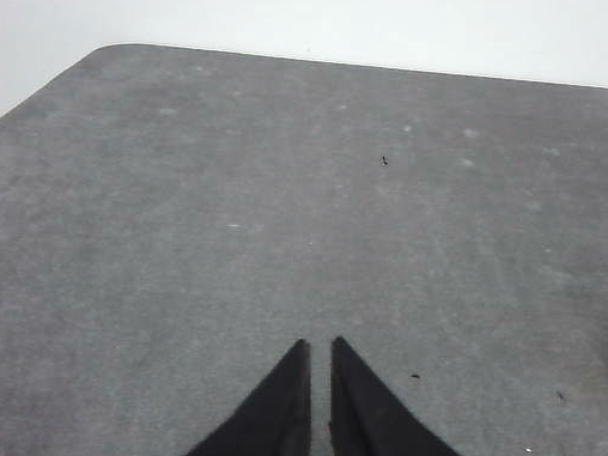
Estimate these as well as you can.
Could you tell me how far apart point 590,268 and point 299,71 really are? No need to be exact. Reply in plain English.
The distance from point 590,268 to point 299,71 is 0.43 m.
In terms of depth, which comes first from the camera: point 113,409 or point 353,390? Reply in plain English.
Out of point 113,409 and point 353,390, closest to the camera is point 353,390.
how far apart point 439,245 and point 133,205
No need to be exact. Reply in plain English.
In the real scene, point 439,245 and point 133,205 are separated by 0.22 m, point to point.
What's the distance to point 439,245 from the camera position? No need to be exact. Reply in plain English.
The camera is separated from point 439,245 by 0.38 m.
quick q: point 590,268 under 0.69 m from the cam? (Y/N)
Y
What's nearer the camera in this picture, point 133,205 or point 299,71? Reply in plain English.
Between point 133,205 and point 299,71, the one more in the foreground is point 133,205.
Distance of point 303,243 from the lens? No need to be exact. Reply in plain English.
The scene depth at point 303,243 is 0.37 m.
